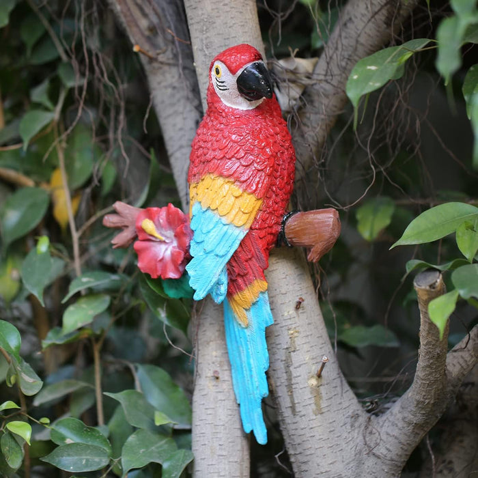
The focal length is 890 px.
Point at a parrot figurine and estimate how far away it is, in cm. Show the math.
Position in the image: (240, 213)
Endpoints: (237, 46), (246, 431)
Size in pixels = √((246 − 237)² + (431 − 46)²) = 385 px
Real size ≈ 29.5 cm
Distance = focal length × real size ÷ size in pixels = 890 × 29.5 ÷ 385 = 68.2 cm
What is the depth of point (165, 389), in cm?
79.5
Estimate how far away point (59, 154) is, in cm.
89.3
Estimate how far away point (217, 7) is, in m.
0.734
